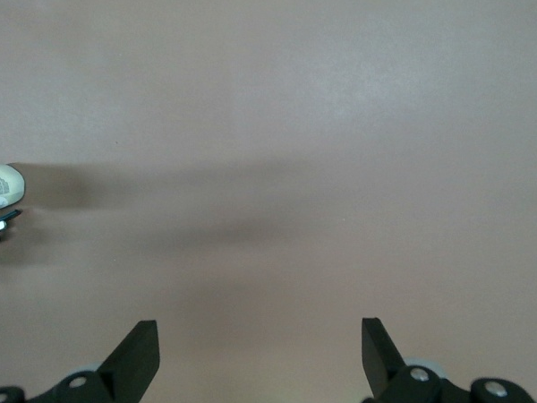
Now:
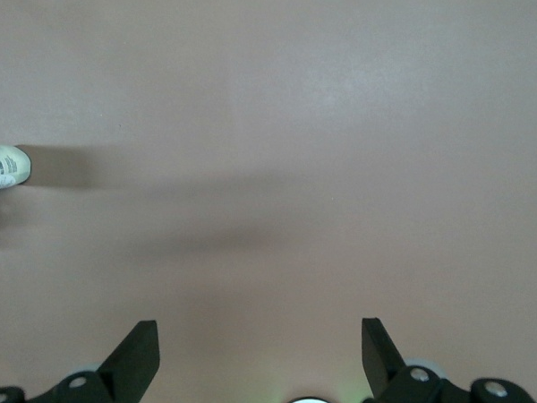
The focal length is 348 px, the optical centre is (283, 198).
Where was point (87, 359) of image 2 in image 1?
hidden
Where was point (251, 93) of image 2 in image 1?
[255, 107]
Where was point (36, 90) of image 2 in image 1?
[27, 106]
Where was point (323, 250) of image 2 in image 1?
[334, 273]
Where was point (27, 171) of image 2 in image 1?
[20, 191]
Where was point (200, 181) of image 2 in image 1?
[202, 200]
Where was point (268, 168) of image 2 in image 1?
[275, 187]
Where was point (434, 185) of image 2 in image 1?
[454, 204]
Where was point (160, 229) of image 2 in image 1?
[161, 251]
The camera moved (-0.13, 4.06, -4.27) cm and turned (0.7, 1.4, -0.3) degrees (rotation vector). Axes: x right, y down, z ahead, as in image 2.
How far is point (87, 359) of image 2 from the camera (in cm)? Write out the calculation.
In image 1: hidden, so can't triangulate
Depth by eye ≈ 71.9 cm
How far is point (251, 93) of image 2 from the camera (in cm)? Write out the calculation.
In image 1: (255, 107)
Lens distortion: small
Corrected for the turn = (255, 107) rotated by (-0.7, -1.4, 0.3) degrees = (247, 111)
Parallax in y = 111 - 93 = 18 px
Pixels from centre = 111 - 198 = -87 px
Depth = (focal length · move down - pixels from centre · move ahead) / parallax = (348 · 4.06 - (-87) · (-4.27)) / 18 = (1412.88 - 371.49) / 18 = 1041.39 / 18 = 57.9 cm
